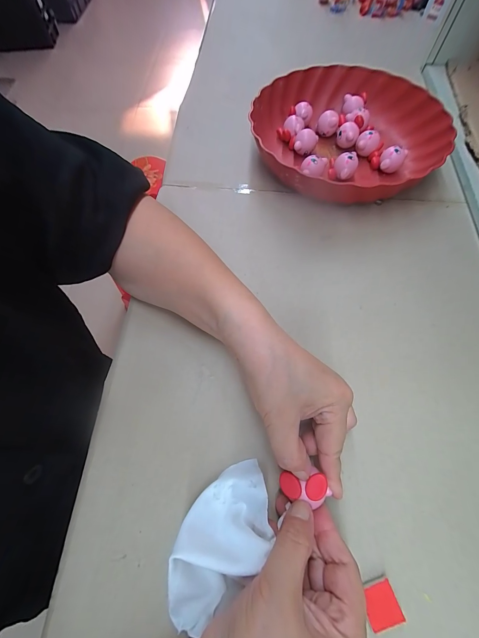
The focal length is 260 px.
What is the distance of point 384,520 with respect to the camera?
0.633ft

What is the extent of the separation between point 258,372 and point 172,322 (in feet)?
0.410

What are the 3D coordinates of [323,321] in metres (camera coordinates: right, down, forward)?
(0.086, 0.003, 0.266)

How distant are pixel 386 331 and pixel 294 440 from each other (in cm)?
16.0

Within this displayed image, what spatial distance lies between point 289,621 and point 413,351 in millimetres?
226

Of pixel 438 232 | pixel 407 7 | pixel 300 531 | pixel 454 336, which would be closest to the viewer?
pixel 300 531

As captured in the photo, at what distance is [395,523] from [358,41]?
0.970 meters

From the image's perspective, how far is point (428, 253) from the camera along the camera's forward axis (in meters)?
0.303

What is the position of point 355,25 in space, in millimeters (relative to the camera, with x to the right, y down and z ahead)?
(267, -672, 615)

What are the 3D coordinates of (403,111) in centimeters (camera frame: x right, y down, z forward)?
(24.3, -30.6, 39.2)

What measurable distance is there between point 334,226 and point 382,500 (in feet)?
0.921

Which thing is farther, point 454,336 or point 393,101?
point 393,101

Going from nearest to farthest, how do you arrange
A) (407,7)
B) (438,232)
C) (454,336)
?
(454,336) < (438,232) < (407,7)

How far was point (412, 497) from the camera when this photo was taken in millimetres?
199

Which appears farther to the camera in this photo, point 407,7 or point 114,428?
point 407,7

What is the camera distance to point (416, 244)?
31.1 cm

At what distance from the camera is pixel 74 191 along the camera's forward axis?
21.0 cm

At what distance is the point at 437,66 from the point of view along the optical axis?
0.469 m

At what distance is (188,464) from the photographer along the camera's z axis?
21.1 centimetres

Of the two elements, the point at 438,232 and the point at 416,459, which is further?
the point at 438,232

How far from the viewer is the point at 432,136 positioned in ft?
1.163

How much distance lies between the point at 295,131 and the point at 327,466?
0.410m

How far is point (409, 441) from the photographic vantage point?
217 mm
